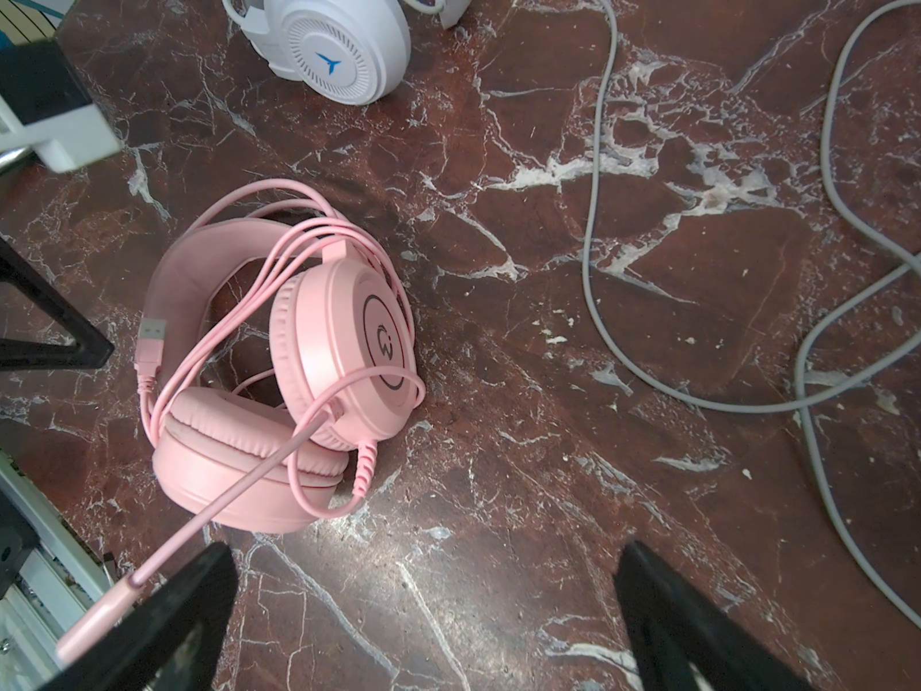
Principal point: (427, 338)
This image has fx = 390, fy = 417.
What would the coordinates of the white headphones be in the camera's reference frame (x right, y down, z forward), in millimetres?
[-61, -182, 257]

Give me the position of the pink headset, taking the gripper's closed fingertip point as the reference, in millimetres along the camera axes (x right, y down, z forward).
[-94, -5, 92]

